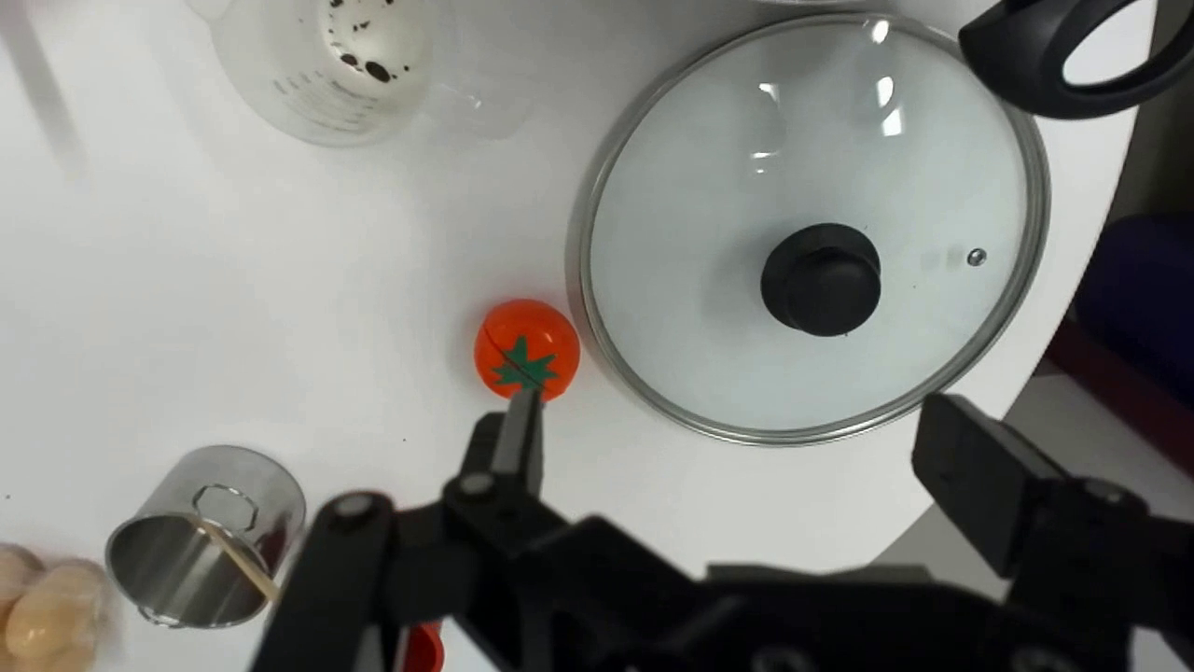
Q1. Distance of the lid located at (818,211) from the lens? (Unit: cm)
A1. 38.2

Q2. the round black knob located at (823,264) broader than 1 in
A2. Yes.

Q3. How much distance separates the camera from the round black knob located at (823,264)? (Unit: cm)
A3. 34.7

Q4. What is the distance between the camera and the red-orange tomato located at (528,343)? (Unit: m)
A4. 0.366

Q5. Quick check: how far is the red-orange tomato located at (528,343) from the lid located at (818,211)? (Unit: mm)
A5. 177

